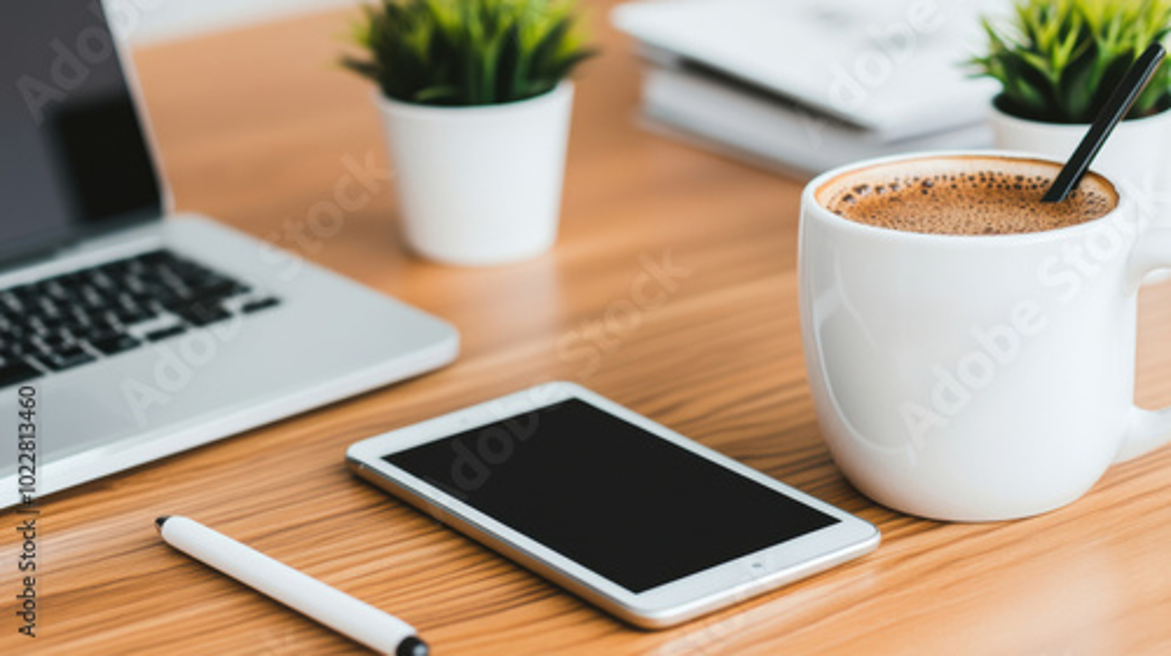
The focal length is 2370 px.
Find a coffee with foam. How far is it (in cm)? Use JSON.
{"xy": [963, 195], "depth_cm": 73.2}
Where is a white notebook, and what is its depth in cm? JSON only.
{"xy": [778, 127], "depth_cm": 102.3}
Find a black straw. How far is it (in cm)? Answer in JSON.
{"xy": [1106, 123], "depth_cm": 71.0}
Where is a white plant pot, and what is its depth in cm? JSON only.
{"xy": [481, 176], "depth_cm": 92.0}
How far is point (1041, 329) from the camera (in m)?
0.676
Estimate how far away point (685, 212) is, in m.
0.989
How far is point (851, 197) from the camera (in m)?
0.726
